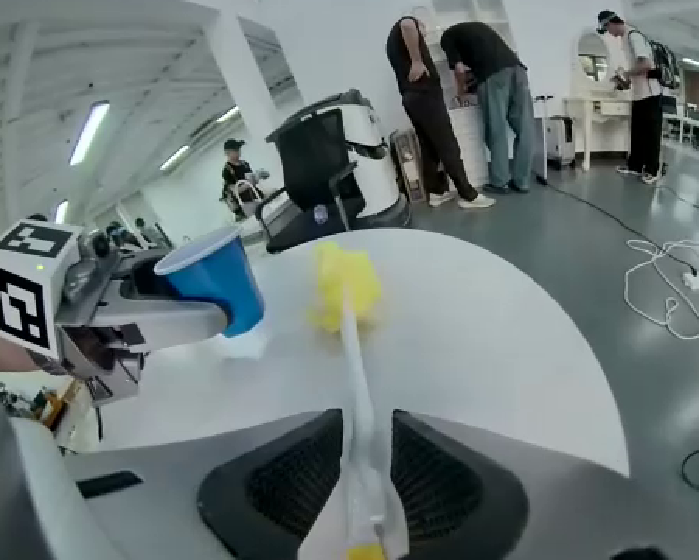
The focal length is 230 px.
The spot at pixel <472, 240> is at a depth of 1409 mm.
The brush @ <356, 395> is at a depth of 137 mm.
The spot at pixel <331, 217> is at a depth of 1256 mm.
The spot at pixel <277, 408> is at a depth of 156 mm.
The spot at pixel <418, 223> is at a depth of 1833 mm.
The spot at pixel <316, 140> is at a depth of 1300 mm.
